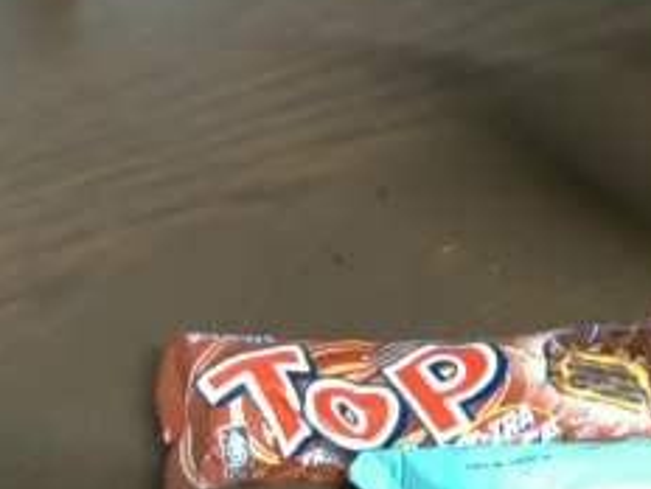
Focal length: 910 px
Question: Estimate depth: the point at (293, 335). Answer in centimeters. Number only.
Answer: 29.2

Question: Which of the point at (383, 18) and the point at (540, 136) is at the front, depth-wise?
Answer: point at (540, 136)

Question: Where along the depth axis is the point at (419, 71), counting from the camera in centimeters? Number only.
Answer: 39.6

